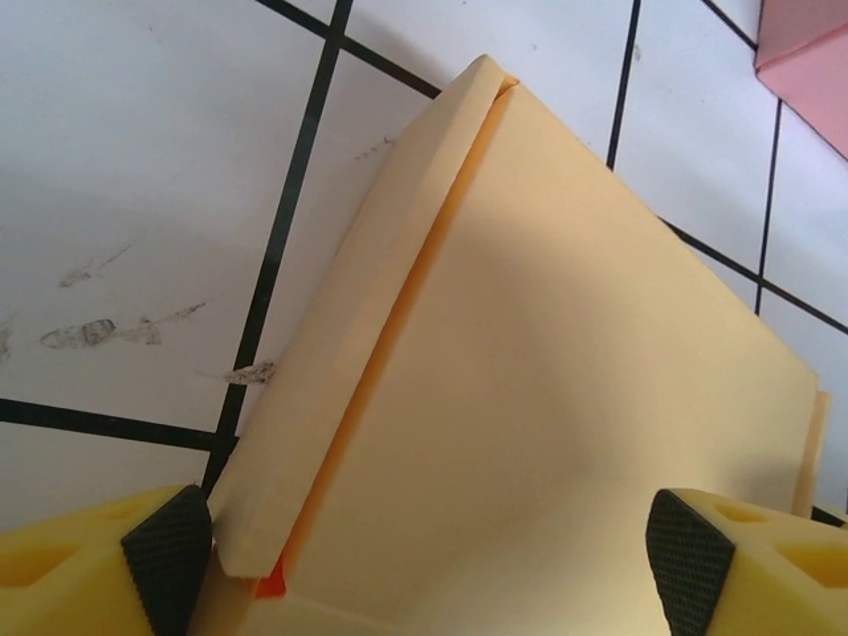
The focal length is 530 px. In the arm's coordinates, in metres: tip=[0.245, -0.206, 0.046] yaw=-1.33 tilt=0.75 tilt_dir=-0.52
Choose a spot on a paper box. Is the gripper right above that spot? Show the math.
Paper box: pixel (517, 361)
Spot straight below the gripper: (429, 511)
Gap right in the image ≈ 0.007 m
Gap up in the image ≈ 0.027 m
Image right, in the arm's axes = (cos(yaw), sin(yaw)) = (cos(-1.33), sin(-1.33)) = (0.238, -0.971)
Image up, in the arm's axes = (-sin(yaw), cos(yaw)) = (0.971, 0.238)
Move = gap right × image right + gap up × image up = 0.007 × (0.238, -0.971) + 0.027 × (0.971, 0.238) = (0.028, 0.000) m
New position = tip + move = (0.245, -0.206) + (0.028, 0.000) = (0.273, -0.206) m
Distance to move = √(0.028² + 0.000²) = 0.028 m
Lined up (within 0.02 m)? 0.028 ≥ 0.02, so no
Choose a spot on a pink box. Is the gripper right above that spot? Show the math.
Pink box: pixel (802, 53)
Spot straight below the gripper: (429, 511)
Gap right in the image ≈ 0.188 m
Gap up in the image ≈ 0.148 m
Image right, in the arm's axes = (cos(yaw), sin(yaw)) = (cos(-1.33), sin(-1.33)) = (0.238, -0.971)
Image up, in the arm's axes = (-sin(yaw), cos(yaw)) = (0.971, 0.238)
Move = gap right × image right + gap up × image up = 0.188 × (0.238, -0.971) + 0.148 × (0.971, 0.238) = (0.188, -0.147) m
New position = tip + move = (0.245, -0.206) + (0.188, -0.147) = (0.433, -0.353) m
Distance to move = √(0.188² + (-0.147)²) = 0.239 m
Lined up (within 0.02 m)? 0.239 ≥ 0.02, so no
